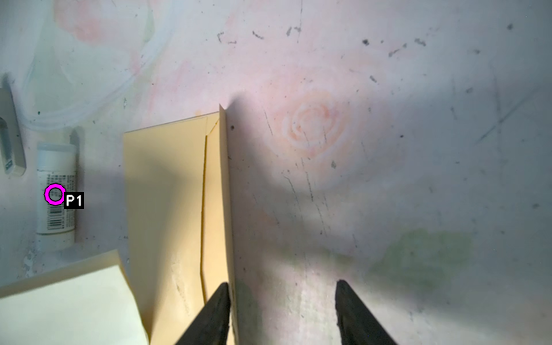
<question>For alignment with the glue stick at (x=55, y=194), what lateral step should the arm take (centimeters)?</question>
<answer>21.2 cm to the left, more or less.</answer>
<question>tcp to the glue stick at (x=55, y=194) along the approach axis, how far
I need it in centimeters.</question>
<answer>Around 10.0 cm to go.</answer>
